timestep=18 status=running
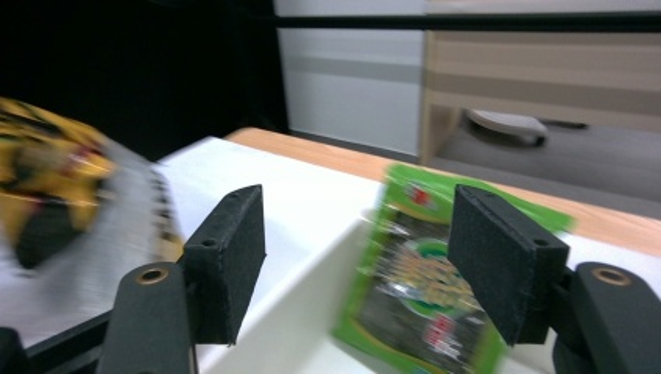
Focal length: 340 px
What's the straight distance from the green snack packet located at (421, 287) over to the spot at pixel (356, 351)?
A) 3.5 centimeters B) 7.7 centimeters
B
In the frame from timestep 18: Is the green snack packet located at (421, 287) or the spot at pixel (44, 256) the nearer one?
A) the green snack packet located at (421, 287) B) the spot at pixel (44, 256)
B
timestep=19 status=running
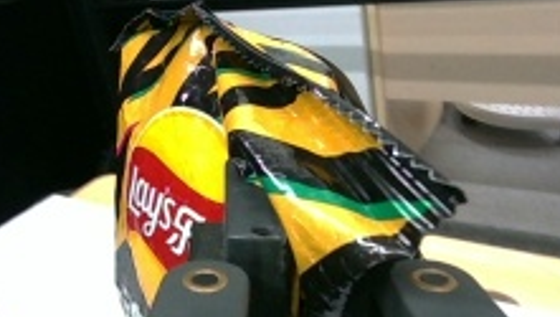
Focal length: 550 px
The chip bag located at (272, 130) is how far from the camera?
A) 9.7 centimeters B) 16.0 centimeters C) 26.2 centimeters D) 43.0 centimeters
A
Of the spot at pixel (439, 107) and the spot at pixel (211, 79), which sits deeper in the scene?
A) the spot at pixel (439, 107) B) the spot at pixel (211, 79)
A
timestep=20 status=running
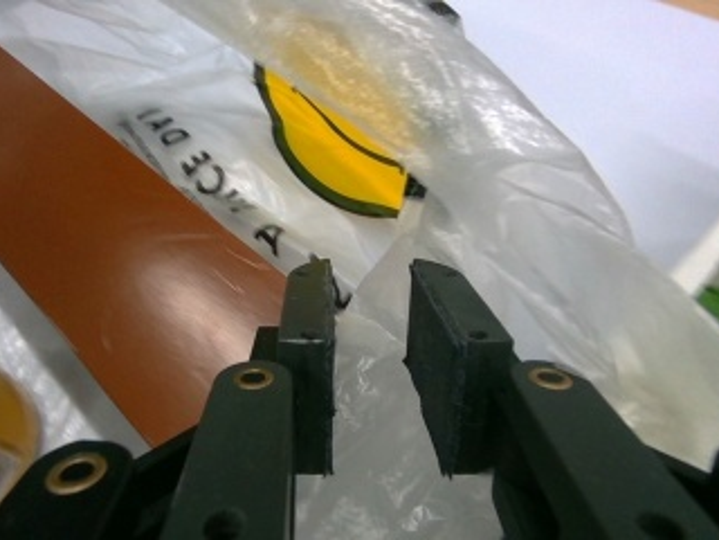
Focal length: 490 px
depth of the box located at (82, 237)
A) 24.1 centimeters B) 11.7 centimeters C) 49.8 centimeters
B
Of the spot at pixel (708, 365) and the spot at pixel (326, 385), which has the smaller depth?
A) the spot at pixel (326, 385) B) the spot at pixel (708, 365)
A
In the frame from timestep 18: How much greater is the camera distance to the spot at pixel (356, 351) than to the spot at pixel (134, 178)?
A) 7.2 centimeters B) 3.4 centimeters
B
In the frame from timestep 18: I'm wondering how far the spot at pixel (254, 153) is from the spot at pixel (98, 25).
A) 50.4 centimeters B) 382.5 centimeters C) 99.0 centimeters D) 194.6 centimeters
C
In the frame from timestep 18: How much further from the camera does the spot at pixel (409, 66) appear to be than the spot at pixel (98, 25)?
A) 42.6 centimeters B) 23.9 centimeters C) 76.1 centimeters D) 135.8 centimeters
B
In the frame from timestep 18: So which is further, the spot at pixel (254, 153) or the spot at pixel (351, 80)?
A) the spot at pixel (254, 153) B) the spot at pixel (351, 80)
B
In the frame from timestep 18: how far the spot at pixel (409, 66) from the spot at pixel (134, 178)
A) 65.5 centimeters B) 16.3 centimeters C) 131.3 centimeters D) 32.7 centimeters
C
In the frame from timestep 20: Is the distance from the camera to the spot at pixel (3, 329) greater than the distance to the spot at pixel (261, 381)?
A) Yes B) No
A
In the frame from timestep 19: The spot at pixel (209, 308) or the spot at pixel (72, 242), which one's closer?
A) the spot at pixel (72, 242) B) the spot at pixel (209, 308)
B
